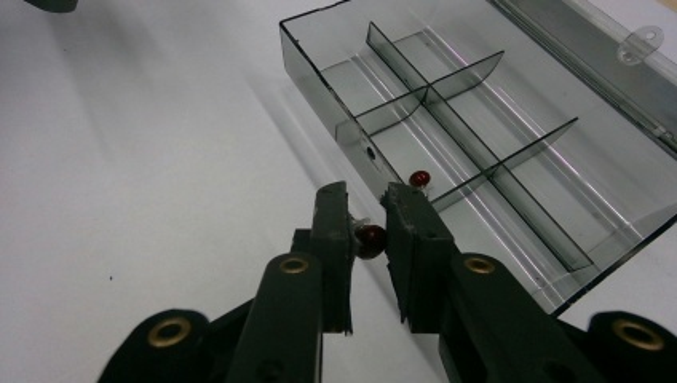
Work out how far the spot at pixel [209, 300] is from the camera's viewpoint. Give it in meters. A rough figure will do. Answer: Around 0.16 m.
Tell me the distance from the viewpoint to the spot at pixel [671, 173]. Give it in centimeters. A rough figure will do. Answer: Around 21 cm.
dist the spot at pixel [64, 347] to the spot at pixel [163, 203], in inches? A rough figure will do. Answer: Around 3 in.
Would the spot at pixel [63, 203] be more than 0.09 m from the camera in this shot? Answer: Yep.
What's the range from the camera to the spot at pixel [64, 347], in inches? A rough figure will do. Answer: Around 6 in.
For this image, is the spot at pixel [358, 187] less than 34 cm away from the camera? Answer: Yep.
